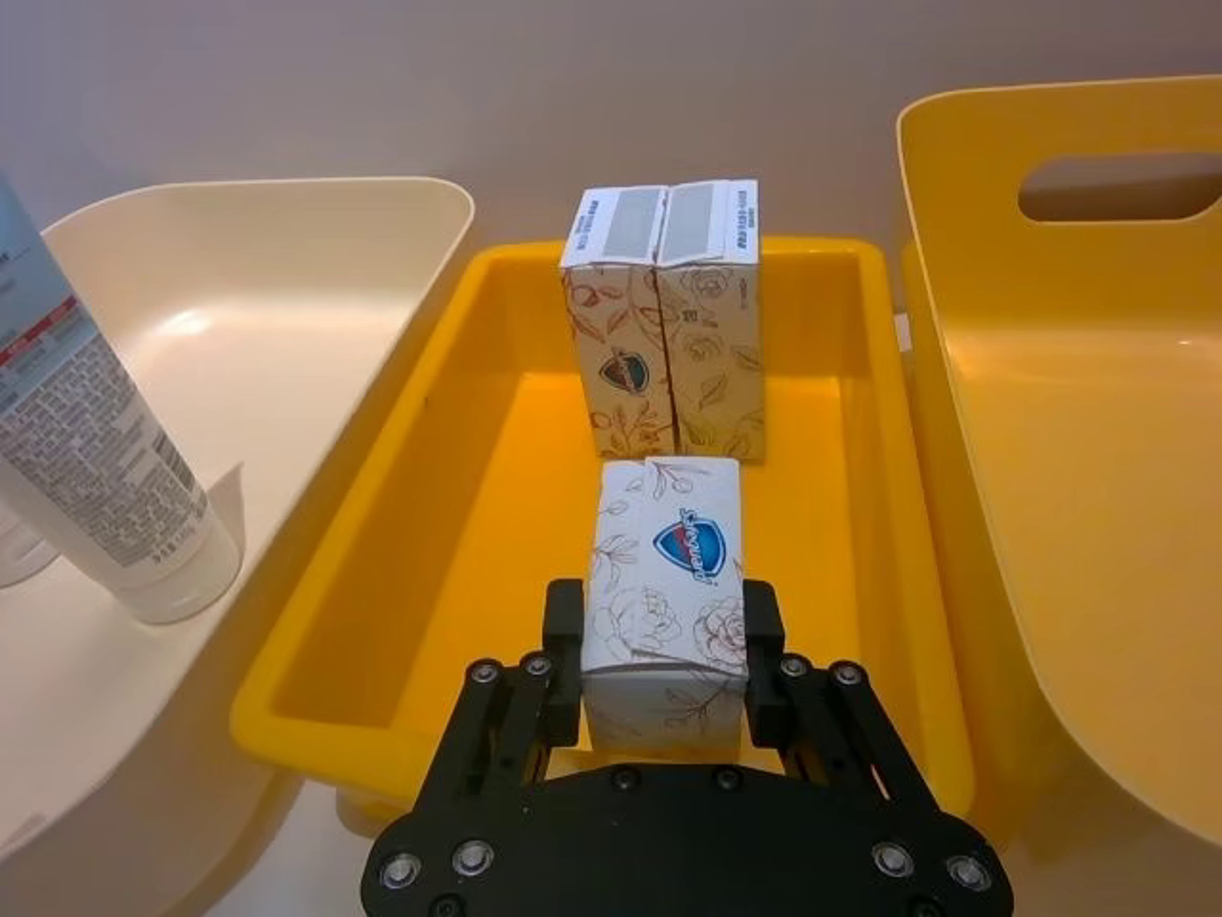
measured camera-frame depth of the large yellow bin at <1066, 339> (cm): 36
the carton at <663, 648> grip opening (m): 0.03
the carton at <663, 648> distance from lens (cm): 15
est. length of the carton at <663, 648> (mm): 65
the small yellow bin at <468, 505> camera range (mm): 321
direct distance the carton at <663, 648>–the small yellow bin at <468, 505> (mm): 185
